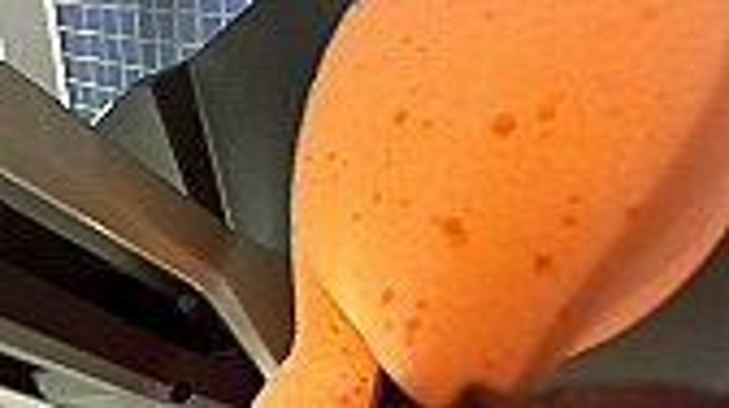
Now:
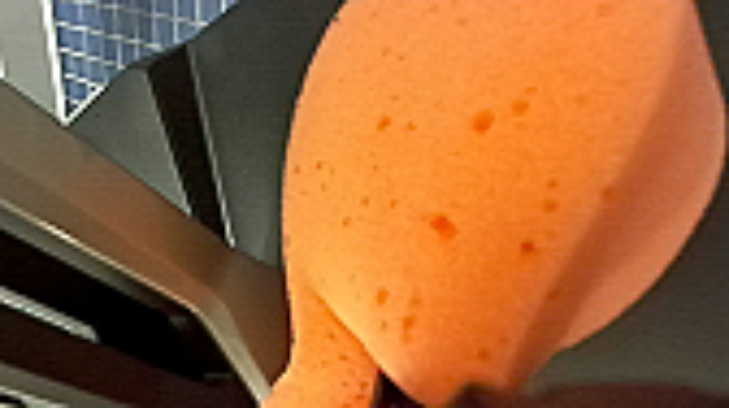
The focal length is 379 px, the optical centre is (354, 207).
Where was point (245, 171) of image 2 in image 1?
[244, 163]
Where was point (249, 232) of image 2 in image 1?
[248, 222]
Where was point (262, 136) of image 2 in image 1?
[260, 128]
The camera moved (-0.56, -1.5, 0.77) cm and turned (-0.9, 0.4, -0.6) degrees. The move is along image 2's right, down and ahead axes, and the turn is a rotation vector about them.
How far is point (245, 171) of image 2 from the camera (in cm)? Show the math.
In image 1: (244, 163)
Lens distortion: small
With the camera's turn undone = (244, 163) rotated by (0.9, -0.4, 0.6) degrees = (241, 156)
Shift in y = 156 − 171 = -15 px
Pixels from centre = 156 − 207 = -51 px
Depth = (focal length × move down − pixels from centre × move ahead) / shift = (379 × (-1.5) − (-51) × 0.77) / (-15) = (-568.5 − (-39.27)) / (-15) = -529.23 / (-15) = 35.3 cm
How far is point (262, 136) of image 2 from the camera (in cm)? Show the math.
In image 1: (260, 128)
Lens distortion: small
With the camera's turn undone = (260, 128) rotated by (0.9, -0.4, 0.6) degrees = (258, 121)
Shift in y = 121 − 136 = -15 px
Pixels from centre = 121 − 207 = -86 px
Depth = (focal length × move down − pixels from centre × move ahead) / shift = (379 × (-1.5) − (-86) × 0.77) / (-15) = (-568.5 − (-66.22)) / (-15) = -502.28 / (-15) = 33.5 cm
